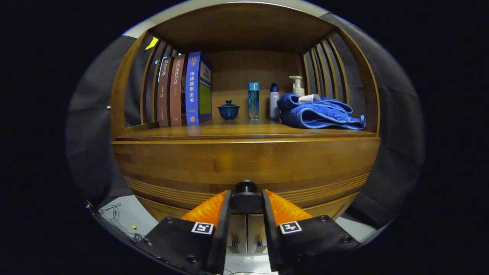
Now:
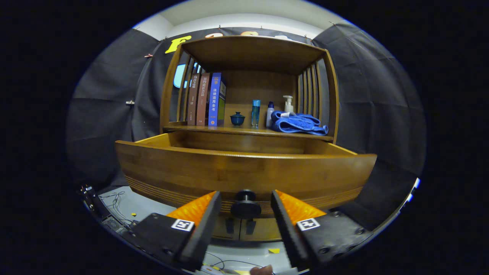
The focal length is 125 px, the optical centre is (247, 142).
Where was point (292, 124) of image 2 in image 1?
[321, 114]
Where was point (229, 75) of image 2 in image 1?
[215, 57]
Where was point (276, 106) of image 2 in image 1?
[280, 90]
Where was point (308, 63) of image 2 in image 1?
[317, 38]
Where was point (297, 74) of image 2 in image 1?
[302, 53]
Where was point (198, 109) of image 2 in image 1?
[170, 102]
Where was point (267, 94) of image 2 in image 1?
[266, 76]
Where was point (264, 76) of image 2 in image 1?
[260, 55]
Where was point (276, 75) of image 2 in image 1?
[275, 53]
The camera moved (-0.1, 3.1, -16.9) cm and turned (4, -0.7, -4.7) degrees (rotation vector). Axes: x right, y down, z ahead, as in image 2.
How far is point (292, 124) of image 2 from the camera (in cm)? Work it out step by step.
In image 1: (321, 114)
Lens distortion: too large to triangulate
Depth by eye ~ 35.4 cm
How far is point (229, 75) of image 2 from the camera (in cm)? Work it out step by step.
In image 1: (215, 57)
Lens distortion: too large to triangulate
Depth by eye ~ 60.7 cm
